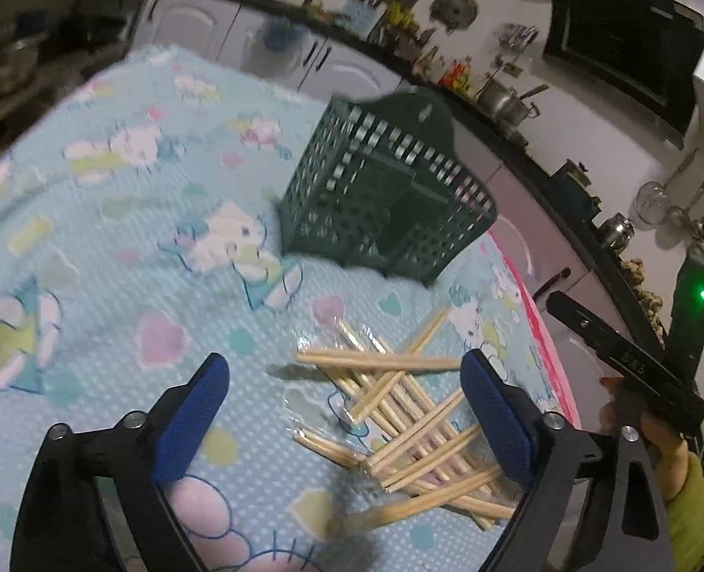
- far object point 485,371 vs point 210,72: point 210,72
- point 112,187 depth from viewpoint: 180 mm
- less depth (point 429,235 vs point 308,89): point 429,235
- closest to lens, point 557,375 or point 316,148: point 316,148
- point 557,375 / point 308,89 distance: 1392 mm
